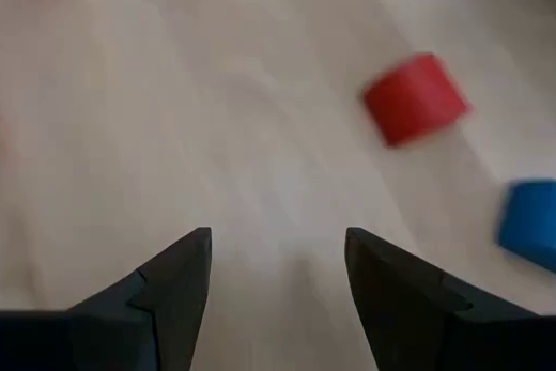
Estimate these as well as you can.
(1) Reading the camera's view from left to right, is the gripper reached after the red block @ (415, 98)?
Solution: No
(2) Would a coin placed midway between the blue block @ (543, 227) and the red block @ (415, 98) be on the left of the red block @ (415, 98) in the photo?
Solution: No
